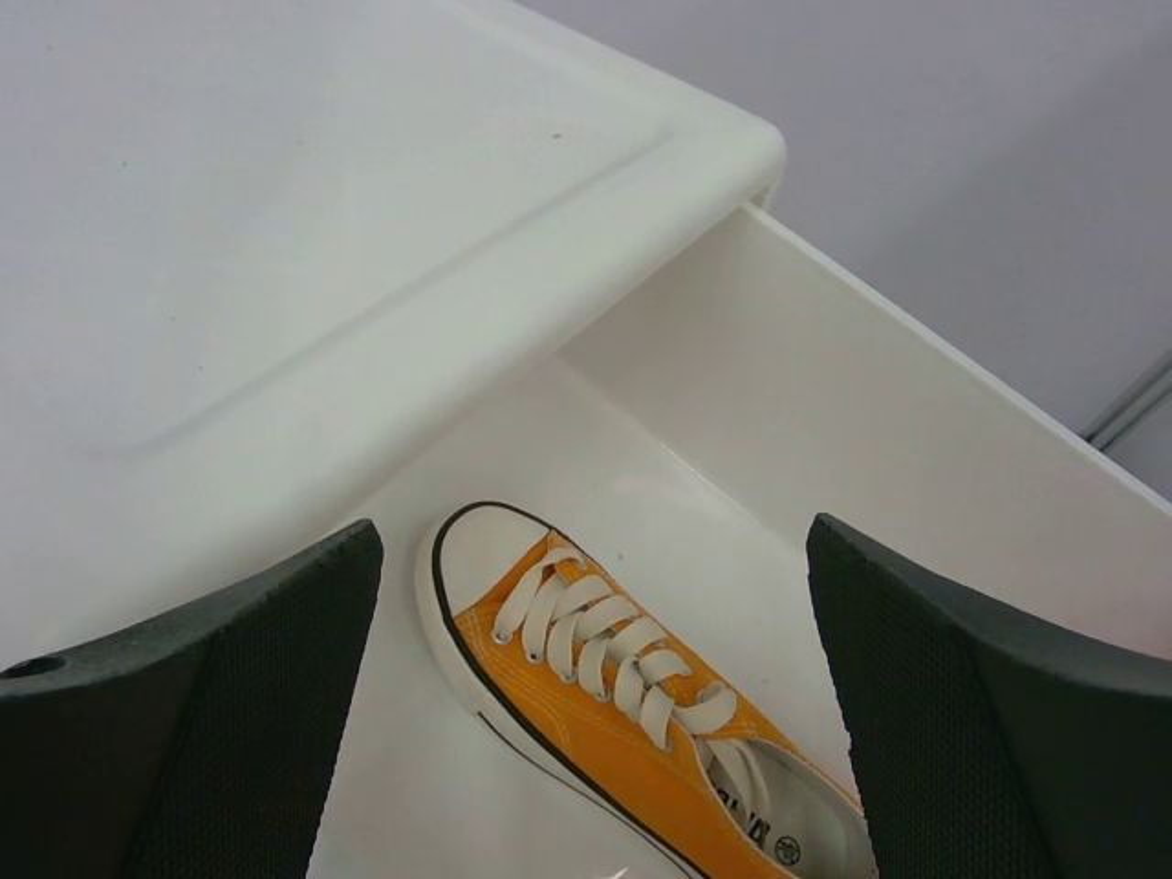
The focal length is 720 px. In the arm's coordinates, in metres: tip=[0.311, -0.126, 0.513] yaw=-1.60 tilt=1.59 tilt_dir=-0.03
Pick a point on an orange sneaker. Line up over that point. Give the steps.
Orange sneaker: pixel (542, 645)
Going straight down, the gripper lands at: (517, 808)
Offset right in the image ≈ 0.004 m
Offset up in the image ≈ 0.053 m
Image right, in the arm's axes = (cos(yaw), sin(yaw)) = (cos(-1.60), sin(-1.60)) = (-0.029, -1.000)
Image up, in the arm's axes = (-sin(yaw), cos(yaw)) = (1.000, -0.029)
Move = offset right × image right + offset up × image up = 0.004 × (-0.029, -1.000) + 0.053 × (1.000, -0.029) = (0.053, -0.006) m
Target = tip + move = (0.311, -0.126) + (0.053, -0.006) = (0.364, -0.132) m
Length of the move = √(0.053² + (-0.006)²) = 0.053 m
Lined up already (within 0.02 m)? 0.053 ≥ 0.02, so no
